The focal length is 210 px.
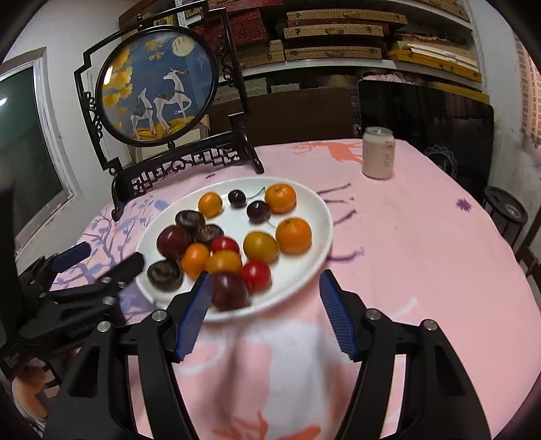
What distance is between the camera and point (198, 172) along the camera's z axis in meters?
0.520

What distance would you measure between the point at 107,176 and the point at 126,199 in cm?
99.2

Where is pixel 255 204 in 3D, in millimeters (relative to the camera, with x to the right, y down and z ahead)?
(-17, -22, 282)

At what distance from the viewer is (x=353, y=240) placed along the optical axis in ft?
0.782

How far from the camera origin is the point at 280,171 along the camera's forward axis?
442mm

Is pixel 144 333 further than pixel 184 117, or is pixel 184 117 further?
pixel 184 117

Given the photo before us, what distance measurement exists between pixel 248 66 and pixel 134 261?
117.5cm

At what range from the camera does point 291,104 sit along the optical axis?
99.5 cm

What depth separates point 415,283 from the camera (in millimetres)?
167

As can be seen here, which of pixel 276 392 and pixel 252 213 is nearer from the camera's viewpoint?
pixel 276 392

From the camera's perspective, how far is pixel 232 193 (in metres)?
0.325

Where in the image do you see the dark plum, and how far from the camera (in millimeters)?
[230, 291], 159 millimeters

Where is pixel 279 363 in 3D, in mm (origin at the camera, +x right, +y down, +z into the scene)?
(10, 118, 143)

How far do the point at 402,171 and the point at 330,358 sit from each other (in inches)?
15.10

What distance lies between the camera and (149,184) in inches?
18.70

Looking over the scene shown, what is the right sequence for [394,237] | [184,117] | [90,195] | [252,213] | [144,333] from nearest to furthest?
[144,333] < [394,237] < [252,213] < [184,117] < [90,195]

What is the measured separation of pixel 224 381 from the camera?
0.440 ft

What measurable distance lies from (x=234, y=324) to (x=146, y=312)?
113 millimetres
